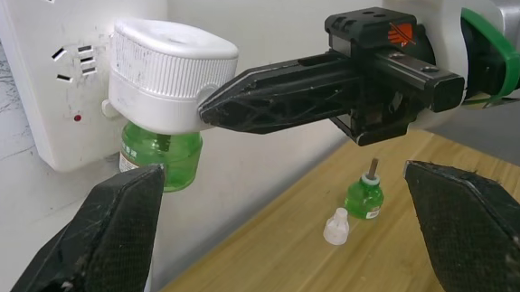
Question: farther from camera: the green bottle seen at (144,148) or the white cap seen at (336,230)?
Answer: the white cap

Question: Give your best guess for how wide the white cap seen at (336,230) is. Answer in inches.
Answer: 0.9 in

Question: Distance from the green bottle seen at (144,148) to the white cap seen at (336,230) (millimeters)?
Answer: 269 mm

